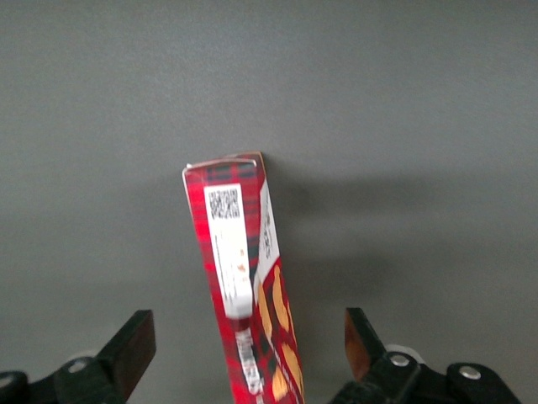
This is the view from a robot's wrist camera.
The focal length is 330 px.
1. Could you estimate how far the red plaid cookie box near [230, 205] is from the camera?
6.8 inches.
